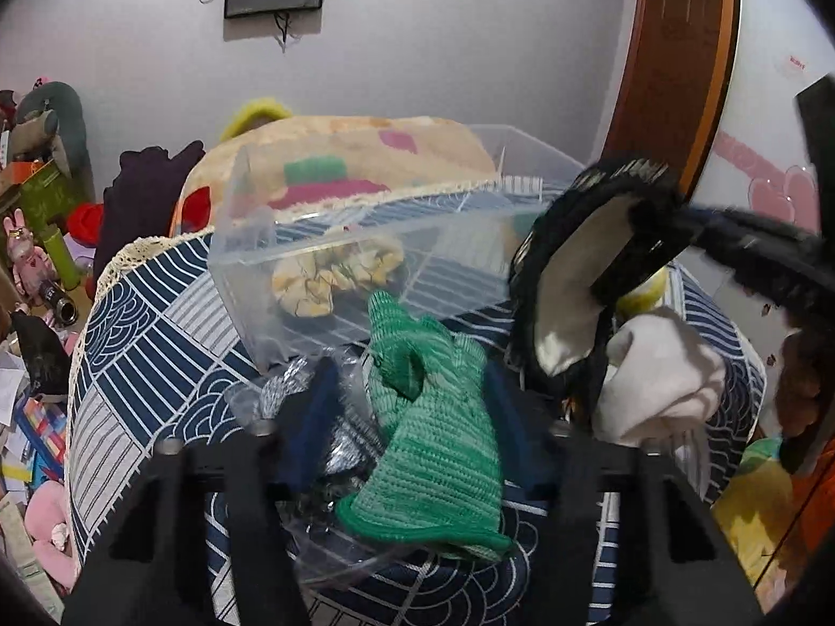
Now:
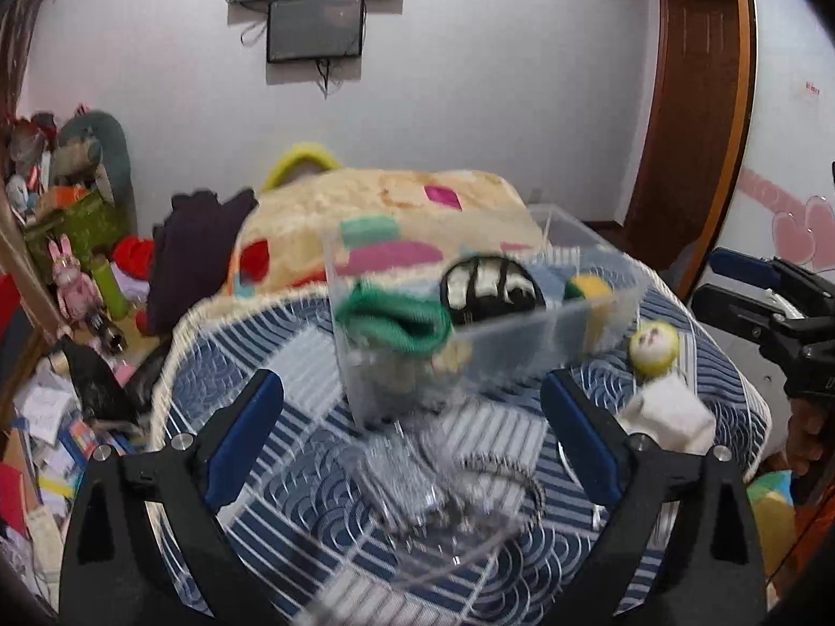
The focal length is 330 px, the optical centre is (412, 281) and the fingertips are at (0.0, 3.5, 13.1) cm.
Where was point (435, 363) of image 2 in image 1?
[358, 276]
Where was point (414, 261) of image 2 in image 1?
[354, 193]
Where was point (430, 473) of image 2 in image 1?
[340, 422]
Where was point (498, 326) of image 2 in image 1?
[429, 220]
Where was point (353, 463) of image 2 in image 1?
[248, 409]
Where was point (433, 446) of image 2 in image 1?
[348, 387]
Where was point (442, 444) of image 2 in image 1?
[359, 384]
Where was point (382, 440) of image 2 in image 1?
[282, 377]
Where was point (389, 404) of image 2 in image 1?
[300, 337]
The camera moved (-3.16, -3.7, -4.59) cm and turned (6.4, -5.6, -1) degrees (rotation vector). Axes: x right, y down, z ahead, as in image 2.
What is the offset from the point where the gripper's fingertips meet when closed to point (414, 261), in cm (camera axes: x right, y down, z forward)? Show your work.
Match in image 1: (354, 193)
Lens distortion: too large to triangulate
Depth by eye ≈ 34.8 cm
Right of the camera = (x - centre x) × depth / focal length = (414 - 412) × 34.8 / 330 = 0.2 cm
Down from the camera = (y - centre y) × depth / focal length = (261 - 281) × 34.8 / 330 = -2.1 cm
Offset = (right, down, depth) - fingertips = (0.2, -2.1, 34.8) - (0.0, 3.5, 13.1) = (0.2, -5.6, 21.7) cm
Between the fingers? no
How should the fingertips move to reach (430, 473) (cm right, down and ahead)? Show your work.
Match in image 1: (340, 422)
Lens distortion: too large to triangulate
Depth by eye ≈ 15.5 cm
Right of the camera ≈ 0.9 cm
Down from the camera ≈ 10.3 cm
Offset = (right, down, depth) - fingertips = (0.9, 10.3, 15.5) - (0.0, 3.5, 13.1) = (0.9, 6.8, 2.4) cm
Between the fingers? no
